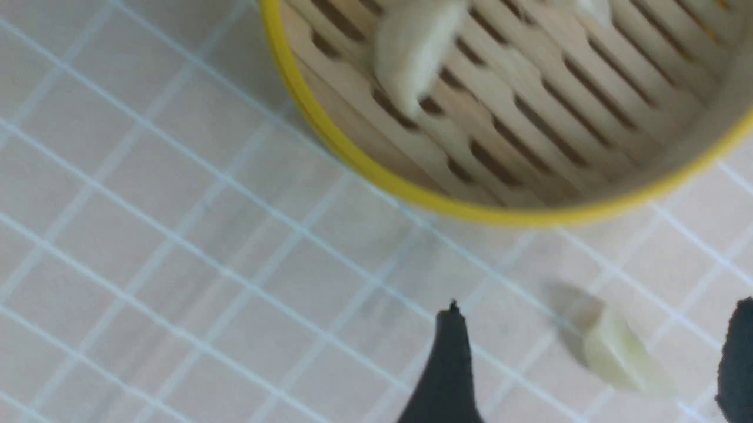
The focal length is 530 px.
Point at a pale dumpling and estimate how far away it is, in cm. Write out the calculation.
Location: (419, 25)
Edges: (378, 30), (442, 61)
Size in pixels = √((442 − 378)² + (61 − 30)²) = 71 px
True size ≈ 3.1 cm
Depth = focal length × true size / size in pixels = 530 × 3.1 / 71 = 23.1 cm
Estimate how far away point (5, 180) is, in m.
0.259
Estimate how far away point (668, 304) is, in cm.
28.7
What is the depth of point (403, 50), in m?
0.231
